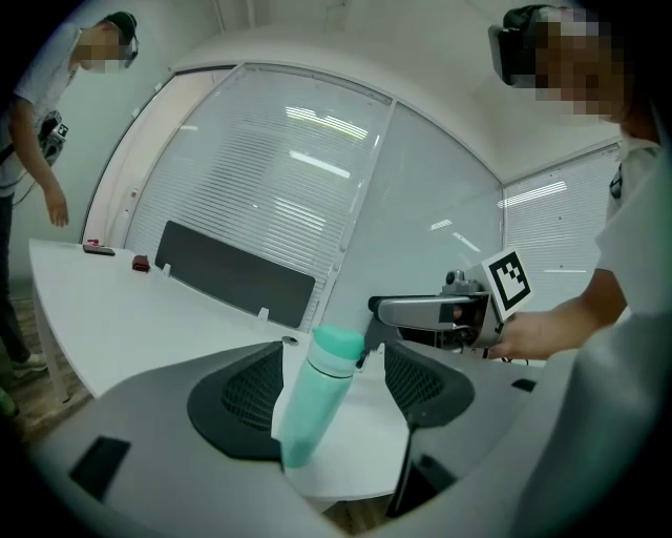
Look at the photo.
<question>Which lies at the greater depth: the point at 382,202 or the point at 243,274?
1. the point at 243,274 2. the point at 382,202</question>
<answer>2</answer>
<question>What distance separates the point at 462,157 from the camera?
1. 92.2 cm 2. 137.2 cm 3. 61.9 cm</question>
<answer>1</answer>
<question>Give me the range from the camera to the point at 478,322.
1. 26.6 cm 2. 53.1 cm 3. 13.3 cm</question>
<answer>3</answer>
